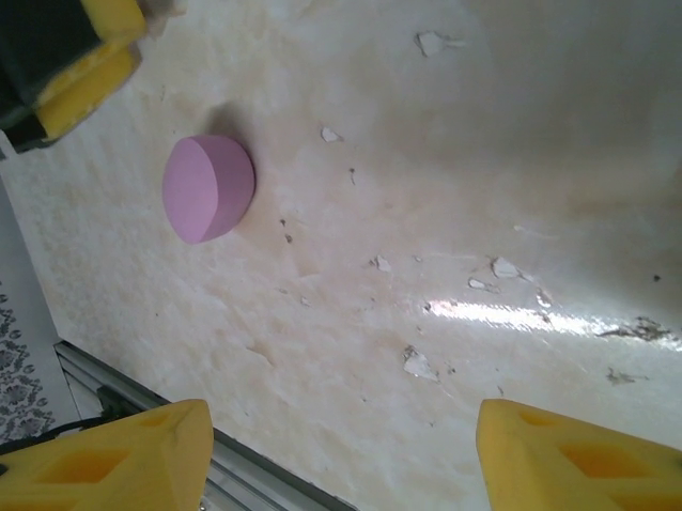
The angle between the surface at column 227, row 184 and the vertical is 3°.
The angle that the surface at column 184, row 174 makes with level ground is 1°.
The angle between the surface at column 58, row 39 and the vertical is 21°.
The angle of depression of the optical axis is 44°.
